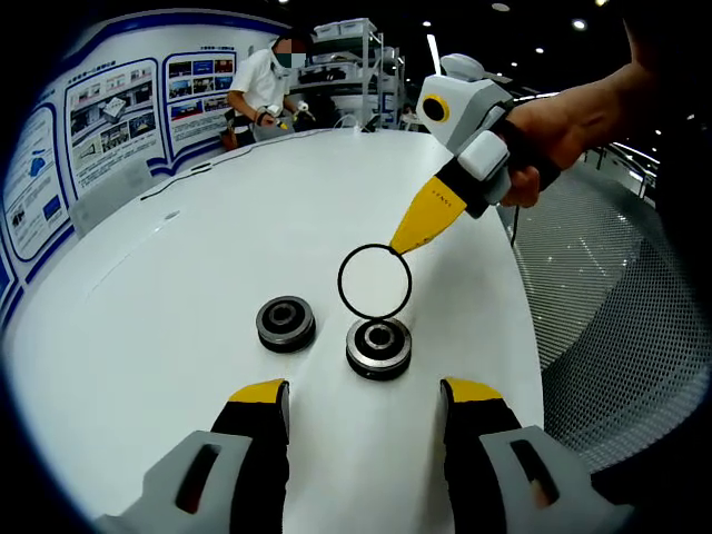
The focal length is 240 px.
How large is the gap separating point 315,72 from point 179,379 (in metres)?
2.763

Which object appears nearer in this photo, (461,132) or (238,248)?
(461,132)

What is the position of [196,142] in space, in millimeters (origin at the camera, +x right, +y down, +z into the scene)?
(-1645, -1296, 1655)

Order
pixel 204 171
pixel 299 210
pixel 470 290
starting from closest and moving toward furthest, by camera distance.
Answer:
1. pixel 470 290
2. pixel 299 210
3. pixel 204 171

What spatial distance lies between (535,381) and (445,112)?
22.7 centimetres

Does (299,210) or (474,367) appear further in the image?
(299,210)

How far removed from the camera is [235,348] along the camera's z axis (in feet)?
0.507

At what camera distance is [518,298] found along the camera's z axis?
195 mm

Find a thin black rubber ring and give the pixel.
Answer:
(339,280)

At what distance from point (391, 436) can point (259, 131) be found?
1.667m

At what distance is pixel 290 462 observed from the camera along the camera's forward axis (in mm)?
97

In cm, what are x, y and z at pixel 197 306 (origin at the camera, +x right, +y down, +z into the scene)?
(-15.7, 3.2, 18.5)

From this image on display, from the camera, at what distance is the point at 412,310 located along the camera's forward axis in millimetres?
188

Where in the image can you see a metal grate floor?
(601,289)

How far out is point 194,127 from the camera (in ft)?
5.048

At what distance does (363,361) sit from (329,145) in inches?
34.96

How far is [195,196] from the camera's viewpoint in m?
0.441

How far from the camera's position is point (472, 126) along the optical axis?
0.149m

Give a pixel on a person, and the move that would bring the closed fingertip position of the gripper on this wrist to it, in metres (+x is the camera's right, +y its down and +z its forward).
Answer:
(263, 85), offset (-0.642, -1.281, 0.955)

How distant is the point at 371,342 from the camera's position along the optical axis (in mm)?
141
